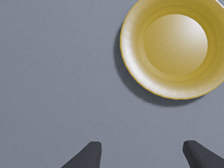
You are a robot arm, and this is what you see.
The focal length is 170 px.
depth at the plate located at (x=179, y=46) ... 12 inches
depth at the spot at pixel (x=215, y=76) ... 11 inches
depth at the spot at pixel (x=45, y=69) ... 13 inches
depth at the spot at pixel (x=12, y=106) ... 13 inches
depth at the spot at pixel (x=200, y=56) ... 12 inches
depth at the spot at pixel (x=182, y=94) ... 11 inches
